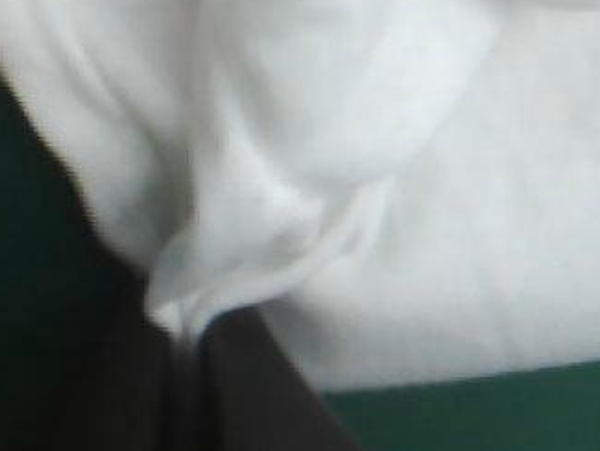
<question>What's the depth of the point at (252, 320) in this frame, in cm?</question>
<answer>Around 10.5 centimeters.</answer>
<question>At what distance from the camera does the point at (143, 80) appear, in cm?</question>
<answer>10.6 centimeters, roughly.</answer>
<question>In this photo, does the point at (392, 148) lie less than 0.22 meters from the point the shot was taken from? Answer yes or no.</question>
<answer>Yes</answer>
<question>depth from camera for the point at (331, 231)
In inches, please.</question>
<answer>4.6 inches, roughly.</answer>
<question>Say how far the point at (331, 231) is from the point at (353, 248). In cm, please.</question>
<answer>Around 0.5 centimeters, point to point.</answer>
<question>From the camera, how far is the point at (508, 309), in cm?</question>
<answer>Somewhere near 12.8 centimeters.</answer>
